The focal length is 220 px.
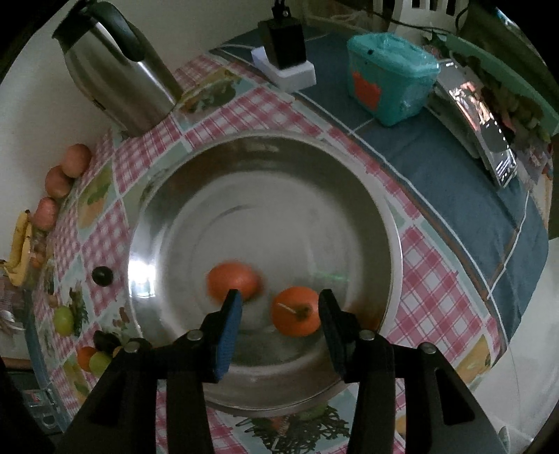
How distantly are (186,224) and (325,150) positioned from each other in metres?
0.146

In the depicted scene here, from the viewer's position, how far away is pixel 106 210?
0.775ft

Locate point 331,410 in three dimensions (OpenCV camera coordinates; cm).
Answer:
(4.3, 13.7, 12.9)

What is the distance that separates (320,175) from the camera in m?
0.169

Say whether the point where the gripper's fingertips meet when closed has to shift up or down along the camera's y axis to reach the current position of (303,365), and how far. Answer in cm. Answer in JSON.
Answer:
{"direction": "down", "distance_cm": 6.0}

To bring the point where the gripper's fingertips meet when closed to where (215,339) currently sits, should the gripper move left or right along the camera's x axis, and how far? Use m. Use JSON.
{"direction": "left", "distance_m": 0.026}

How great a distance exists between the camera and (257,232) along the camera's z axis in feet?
0.605

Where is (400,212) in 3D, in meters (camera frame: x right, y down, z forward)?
(0.105, -0.024, 0.164)

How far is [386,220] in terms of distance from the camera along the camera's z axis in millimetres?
132

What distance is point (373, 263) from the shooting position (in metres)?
0.144

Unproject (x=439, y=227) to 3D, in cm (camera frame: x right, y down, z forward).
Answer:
(14.3, -1.2, 15.2)

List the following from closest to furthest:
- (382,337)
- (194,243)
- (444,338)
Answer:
1. (382,337)
2. (444,338)
3. (194,243)

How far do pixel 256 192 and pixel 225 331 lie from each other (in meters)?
0.137

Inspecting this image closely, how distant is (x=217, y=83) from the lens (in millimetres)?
254

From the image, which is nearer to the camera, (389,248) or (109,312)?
(389,248)

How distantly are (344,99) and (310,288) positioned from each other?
0.704 ft

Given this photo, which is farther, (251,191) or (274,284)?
(251,191)

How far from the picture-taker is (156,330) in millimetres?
160

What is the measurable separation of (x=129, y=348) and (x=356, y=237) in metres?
0.160

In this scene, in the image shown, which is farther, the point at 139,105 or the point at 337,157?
the point at 139,105

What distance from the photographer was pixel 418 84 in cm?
12.3

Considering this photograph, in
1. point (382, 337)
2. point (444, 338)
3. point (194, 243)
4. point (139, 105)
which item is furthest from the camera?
point (139, 105)

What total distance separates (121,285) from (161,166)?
0.155m

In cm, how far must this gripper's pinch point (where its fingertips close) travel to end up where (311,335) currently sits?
5.0

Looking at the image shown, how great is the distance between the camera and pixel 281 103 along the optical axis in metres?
0.217

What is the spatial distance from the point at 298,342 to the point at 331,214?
0.105 metres

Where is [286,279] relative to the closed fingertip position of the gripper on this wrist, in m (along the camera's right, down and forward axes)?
(0.005, -0.005, 0.040)
